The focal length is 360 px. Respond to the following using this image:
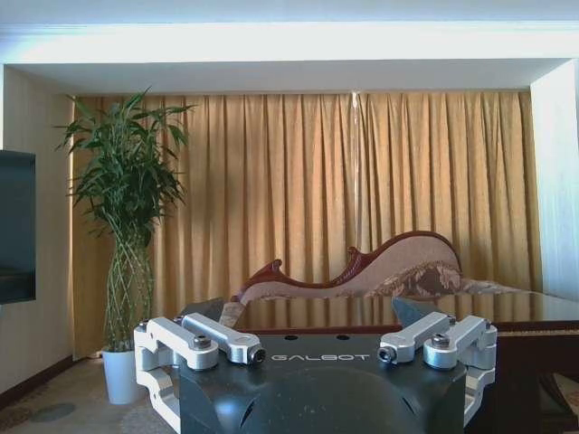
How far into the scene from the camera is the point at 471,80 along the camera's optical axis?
2943 millimetres

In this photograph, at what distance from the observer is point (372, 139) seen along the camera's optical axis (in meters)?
3.295

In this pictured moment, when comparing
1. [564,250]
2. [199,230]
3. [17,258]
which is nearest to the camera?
[17,258]

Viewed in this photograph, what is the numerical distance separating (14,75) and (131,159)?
1.081 metres

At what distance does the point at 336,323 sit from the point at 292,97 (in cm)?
264.2

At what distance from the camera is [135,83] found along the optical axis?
281.9 cm

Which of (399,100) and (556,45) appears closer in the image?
(556,45)

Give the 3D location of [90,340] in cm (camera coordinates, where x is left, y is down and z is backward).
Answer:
(178.6, 104.8, -313.8)

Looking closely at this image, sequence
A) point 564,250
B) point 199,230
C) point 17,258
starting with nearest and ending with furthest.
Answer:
1. point 17,258
2. point 564,250
3. point 199,230

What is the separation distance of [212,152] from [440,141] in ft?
6.912

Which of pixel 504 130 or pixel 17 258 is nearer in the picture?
pixel 17 258

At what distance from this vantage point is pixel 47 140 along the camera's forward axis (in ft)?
9.325

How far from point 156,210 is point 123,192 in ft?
0.852

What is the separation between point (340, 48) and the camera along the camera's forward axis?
8.046 feet

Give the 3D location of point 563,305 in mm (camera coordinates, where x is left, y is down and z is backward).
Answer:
(-940, 287, -1226)

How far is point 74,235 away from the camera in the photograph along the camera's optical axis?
3109 millimetres

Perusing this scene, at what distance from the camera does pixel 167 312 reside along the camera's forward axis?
2.962m

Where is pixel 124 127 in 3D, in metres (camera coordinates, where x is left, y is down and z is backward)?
(1.172, -0.663, -2.490)

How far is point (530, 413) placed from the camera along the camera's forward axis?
142.9 centimetres

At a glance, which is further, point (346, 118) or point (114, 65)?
point (346, 118)

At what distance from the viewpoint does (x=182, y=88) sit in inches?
116.96

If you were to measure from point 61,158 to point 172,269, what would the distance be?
4.363 ft

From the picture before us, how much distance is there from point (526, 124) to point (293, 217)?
7.746ft
